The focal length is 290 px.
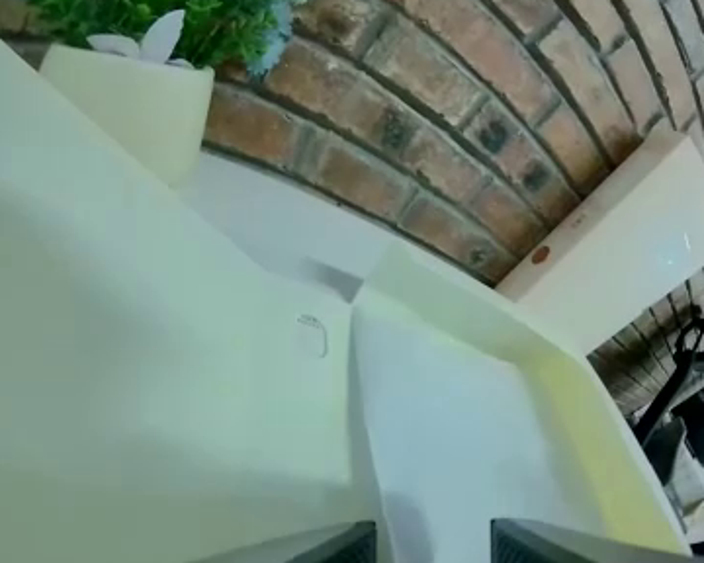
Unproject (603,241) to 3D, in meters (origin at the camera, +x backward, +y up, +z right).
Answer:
(-0.284, 0.068, 0.291)

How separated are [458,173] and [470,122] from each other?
0.176 feet

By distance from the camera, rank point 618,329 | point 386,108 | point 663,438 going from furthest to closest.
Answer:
1. point 663,438
2. point 618,329
3. point 386,108

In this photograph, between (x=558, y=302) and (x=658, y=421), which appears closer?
(x=558, y=302)

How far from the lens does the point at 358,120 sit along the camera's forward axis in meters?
0.277

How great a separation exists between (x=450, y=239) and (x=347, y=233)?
0.477ft

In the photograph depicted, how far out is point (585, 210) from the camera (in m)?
0.303

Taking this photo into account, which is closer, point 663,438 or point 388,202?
point 388,202

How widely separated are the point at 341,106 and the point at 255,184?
100 millimetres

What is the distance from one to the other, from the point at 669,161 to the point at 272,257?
41.0 centimetres

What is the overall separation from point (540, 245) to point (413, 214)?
0.581 feet

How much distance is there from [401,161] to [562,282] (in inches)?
9.58

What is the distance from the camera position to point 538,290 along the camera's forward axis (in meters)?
0.331

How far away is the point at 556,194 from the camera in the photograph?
0.325m

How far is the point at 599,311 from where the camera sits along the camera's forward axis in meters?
0.346

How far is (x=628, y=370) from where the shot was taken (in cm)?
64.6

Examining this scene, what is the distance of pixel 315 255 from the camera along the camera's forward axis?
0.234m

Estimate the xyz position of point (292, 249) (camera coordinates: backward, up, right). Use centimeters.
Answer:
(-22.6, 2.4, -4.3)

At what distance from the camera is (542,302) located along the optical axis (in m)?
0.340

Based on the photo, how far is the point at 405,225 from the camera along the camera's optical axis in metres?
0.346

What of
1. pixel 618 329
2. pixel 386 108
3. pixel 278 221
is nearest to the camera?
pixel 278 221

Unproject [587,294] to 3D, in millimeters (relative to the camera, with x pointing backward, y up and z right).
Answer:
(-329, 1, 316)

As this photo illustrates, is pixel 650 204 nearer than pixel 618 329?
Yes
